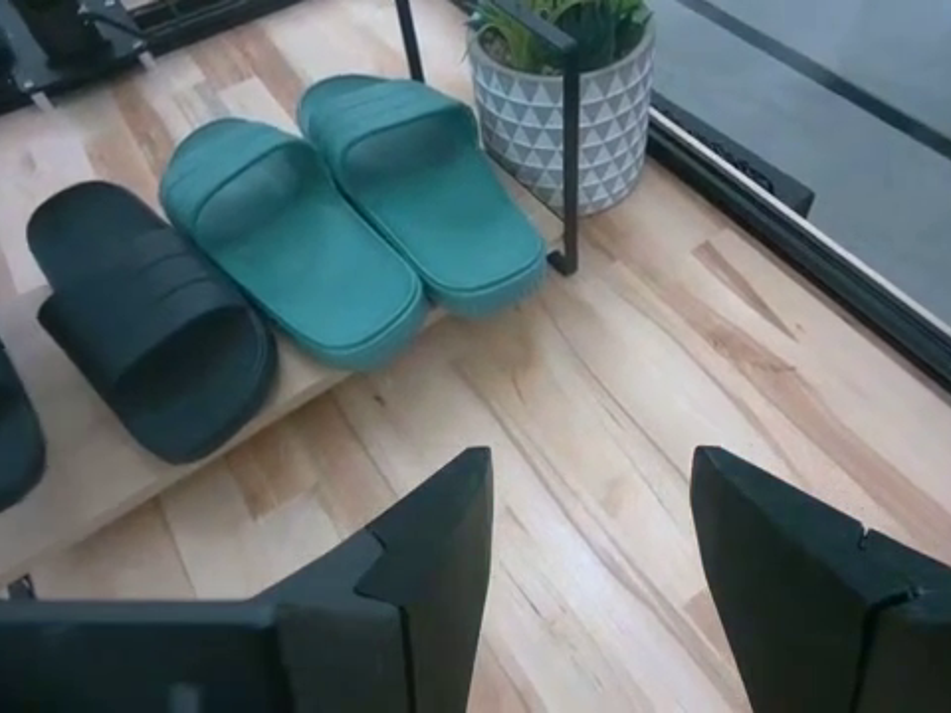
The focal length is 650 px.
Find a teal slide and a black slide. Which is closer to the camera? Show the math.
Teal slide: pixel (393, 131), depth: about 42.6 cm
Black slide: pixel (145, 315), depth: about 35.2 cm
Compare the depths: 35.2 < 42.6
Answer: black slide
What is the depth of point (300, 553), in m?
0.38
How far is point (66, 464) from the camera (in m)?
0.37
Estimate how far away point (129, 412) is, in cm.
35.0
